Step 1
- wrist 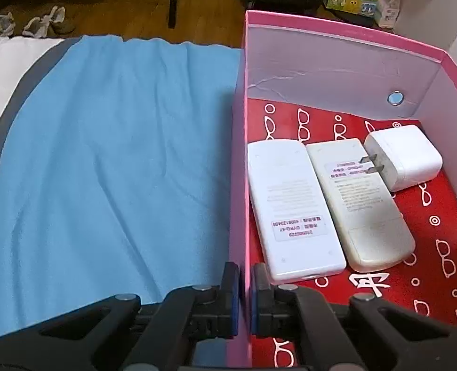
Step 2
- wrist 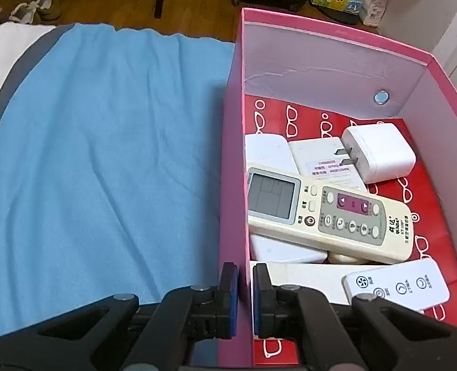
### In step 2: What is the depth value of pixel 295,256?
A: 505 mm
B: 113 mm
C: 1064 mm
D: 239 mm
D

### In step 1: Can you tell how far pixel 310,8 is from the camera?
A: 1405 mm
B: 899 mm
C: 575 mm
A

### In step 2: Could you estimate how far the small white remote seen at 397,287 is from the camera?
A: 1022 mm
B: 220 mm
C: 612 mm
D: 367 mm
B

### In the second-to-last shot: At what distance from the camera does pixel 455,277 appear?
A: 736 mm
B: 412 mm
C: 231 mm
C

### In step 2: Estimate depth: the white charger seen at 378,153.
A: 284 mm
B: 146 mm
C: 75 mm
A

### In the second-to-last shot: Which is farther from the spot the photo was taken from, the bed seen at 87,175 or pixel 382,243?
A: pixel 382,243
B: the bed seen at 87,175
B

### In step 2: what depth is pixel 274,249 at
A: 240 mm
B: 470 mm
A

